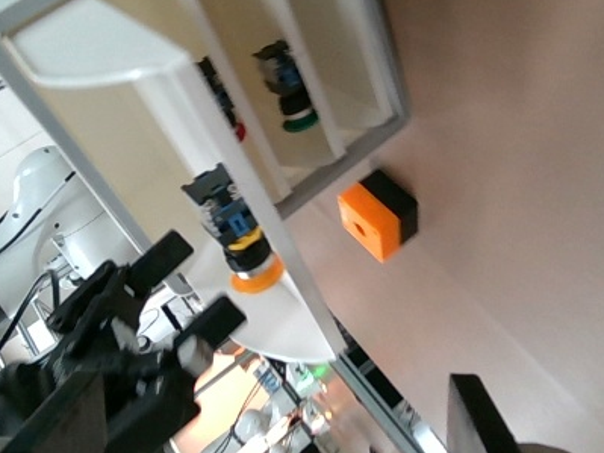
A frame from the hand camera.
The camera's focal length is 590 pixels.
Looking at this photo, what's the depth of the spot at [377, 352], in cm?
Around 136.4 centimetres.
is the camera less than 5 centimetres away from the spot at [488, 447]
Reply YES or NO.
NO.
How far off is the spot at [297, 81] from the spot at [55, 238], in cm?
Around 50.0 centimetres.
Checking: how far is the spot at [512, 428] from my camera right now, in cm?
Around 91.1 centimetres.
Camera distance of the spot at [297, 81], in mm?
Around 502 millimetres.
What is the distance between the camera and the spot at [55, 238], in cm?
Around 83.6 centimetres.
